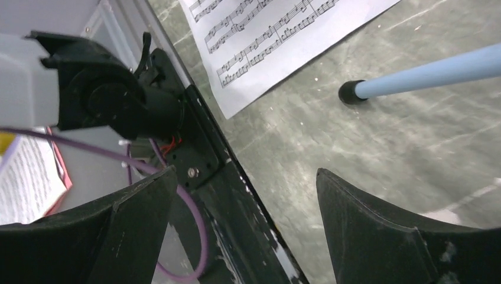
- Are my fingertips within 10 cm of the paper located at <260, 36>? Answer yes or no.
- No
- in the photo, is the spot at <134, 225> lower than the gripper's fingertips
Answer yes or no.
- Yes
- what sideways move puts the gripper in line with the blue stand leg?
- 10.3 cm right
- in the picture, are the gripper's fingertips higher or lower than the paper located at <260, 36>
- Lower
